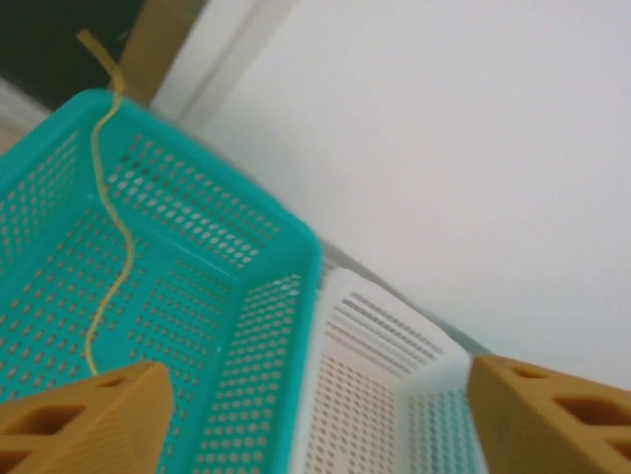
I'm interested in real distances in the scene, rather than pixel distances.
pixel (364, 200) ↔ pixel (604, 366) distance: 516 millimeters
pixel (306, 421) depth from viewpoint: 302 millimeters
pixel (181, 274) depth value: 404 millimeters
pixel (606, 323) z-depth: 552 millimeters
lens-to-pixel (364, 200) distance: 484 millimeters
